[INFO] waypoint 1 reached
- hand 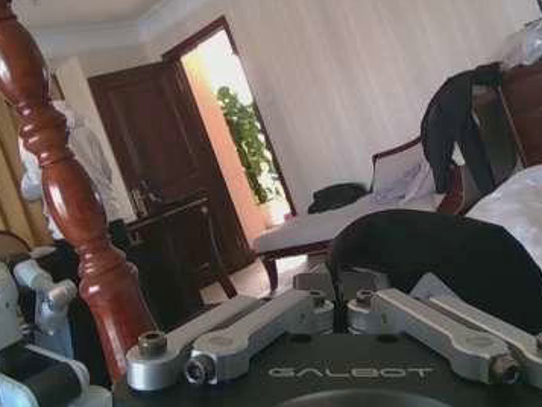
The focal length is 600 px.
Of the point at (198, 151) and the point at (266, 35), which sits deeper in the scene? The point at (198, 151)
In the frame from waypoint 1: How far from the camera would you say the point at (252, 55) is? About 4.78 m
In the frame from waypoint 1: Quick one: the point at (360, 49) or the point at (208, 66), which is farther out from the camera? The point at (208, 66)
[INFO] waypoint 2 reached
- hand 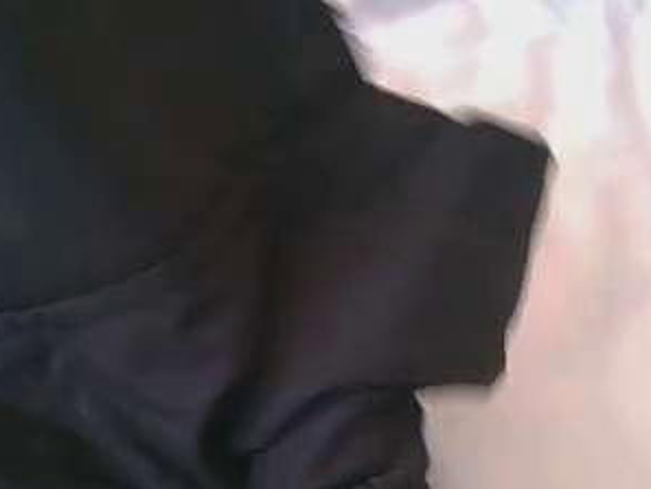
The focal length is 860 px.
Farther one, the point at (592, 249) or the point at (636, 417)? The point at (592, 249)
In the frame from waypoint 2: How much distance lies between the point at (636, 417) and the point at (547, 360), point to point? About 0.04 m
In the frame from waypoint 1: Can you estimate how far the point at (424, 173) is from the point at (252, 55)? About 2.05 m
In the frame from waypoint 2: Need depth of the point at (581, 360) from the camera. About 0.36 m
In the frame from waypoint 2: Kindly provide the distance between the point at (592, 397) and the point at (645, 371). About 0.04 m
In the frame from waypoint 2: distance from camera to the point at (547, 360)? About 0.36 m
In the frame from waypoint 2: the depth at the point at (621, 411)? About 0.34 m
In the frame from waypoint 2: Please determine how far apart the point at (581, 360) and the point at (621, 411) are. About 0.03 m
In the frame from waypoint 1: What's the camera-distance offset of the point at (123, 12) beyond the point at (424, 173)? About 1.78 m
